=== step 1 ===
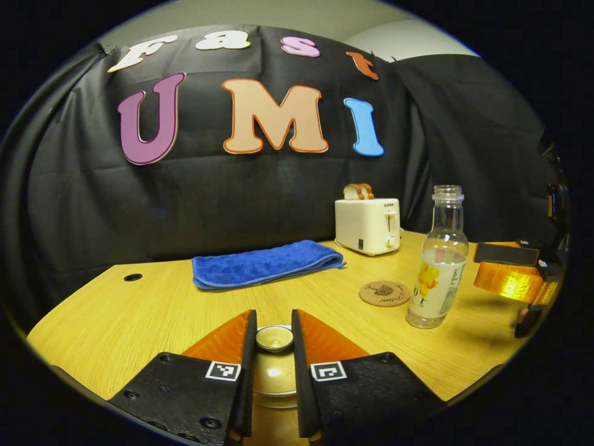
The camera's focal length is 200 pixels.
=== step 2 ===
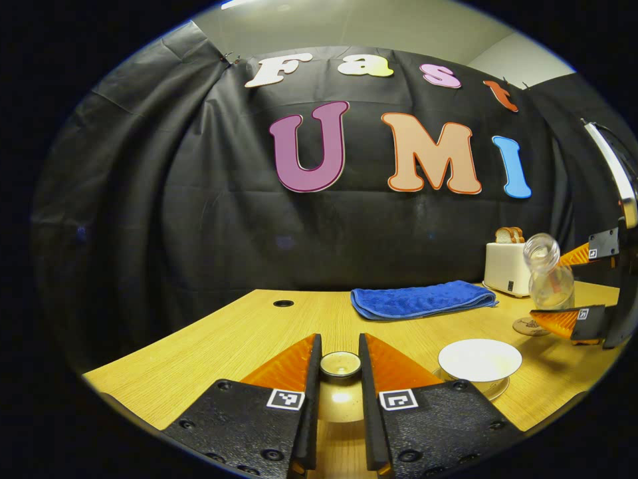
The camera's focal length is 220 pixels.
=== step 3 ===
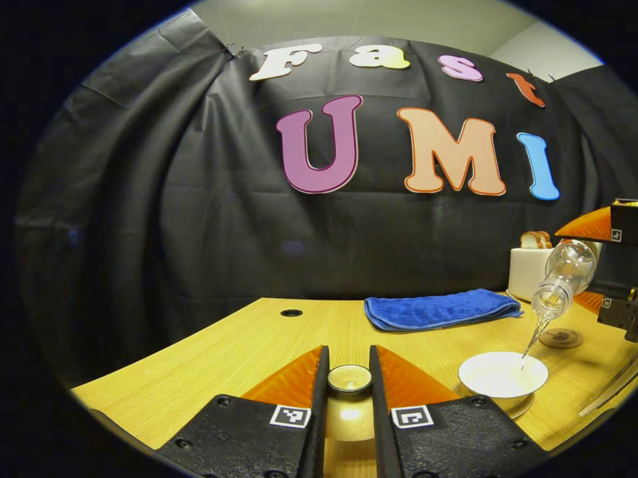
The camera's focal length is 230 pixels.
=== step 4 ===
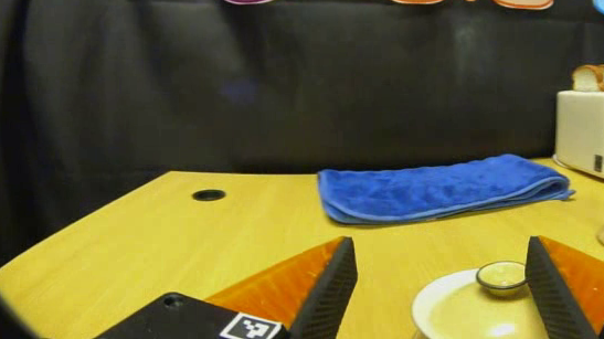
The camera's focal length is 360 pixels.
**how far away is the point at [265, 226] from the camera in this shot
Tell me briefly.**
Estimated at 43.6 centimetres.

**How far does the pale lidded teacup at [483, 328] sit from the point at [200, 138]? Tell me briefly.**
It's about 62.4 centimetres.

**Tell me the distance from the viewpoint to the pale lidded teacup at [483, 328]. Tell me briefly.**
13.0 centimetres from the camera.

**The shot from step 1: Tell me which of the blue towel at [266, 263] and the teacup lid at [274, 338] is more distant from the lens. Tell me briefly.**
The blue towel is farther.

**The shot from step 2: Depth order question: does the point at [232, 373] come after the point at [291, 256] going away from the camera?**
no

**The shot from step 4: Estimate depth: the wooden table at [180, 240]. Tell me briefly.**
The depth is 38.7 centimetres.

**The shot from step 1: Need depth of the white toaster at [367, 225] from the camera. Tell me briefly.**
Looks like 46.6 centimetres.

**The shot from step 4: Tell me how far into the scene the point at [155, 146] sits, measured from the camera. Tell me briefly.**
Roughly 66.6 centimetres.

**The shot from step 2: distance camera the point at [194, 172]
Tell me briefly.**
I'd say 52.0 centimetres.

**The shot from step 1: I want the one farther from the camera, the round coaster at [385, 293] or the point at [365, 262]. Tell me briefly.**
I'd go with the point at [365, 262].

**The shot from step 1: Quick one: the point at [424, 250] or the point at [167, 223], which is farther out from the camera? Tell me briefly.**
The point at [167, 223] is more distant.

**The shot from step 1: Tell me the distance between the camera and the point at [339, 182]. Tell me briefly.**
Its depth is about 63.7 centimetres.

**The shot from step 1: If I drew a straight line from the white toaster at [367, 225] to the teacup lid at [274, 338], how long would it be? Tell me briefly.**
Looks like 41.2 centimetres.

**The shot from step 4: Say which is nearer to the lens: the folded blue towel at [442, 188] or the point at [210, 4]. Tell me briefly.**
Closer: the folded blue towel at [442, 188]

